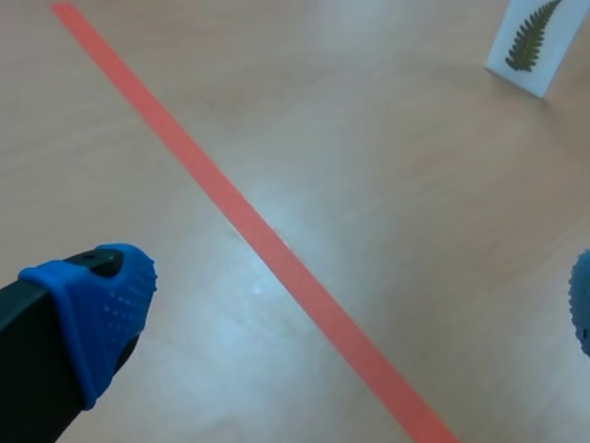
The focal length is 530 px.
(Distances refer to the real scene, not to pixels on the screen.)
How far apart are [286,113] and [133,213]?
0.469 ft

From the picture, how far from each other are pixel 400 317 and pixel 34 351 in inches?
10.00

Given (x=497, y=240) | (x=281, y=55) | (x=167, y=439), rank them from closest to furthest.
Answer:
(x=167, y=439) → (x=497, y=240) → (x=281, y=55)

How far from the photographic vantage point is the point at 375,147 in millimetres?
397

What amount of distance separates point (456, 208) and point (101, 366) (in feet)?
1.023

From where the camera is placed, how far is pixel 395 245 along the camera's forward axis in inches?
13.49

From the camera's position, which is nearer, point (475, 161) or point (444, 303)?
point (444, 303)

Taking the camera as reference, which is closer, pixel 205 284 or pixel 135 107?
pixel 205 284

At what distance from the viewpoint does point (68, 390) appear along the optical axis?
0.090 meters

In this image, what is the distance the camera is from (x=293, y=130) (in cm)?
40.0

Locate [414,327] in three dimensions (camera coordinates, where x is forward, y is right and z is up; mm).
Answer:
(307, 71, -63)

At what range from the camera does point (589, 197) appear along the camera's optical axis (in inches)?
15.23

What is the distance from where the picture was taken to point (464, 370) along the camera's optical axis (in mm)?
293

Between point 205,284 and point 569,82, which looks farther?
point 569,82

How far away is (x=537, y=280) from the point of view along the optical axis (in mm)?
336

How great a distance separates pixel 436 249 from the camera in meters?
0.343

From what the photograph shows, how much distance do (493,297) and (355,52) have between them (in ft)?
0.826

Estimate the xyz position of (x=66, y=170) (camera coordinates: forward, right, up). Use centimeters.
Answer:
(35.6, -15.1, 3.3)

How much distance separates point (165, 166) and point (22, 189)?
0.090m

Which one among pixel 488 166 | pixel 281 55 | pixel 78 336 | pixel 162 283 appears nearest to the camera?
pixel 78 336

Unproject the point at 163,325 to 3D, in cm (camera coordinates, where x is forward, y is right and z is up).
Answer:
(29.4, -7.3, -5.8)

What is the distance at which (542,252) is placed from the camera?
13.78 inches

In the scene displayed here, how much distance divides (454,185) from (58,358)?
33.6 centimetres
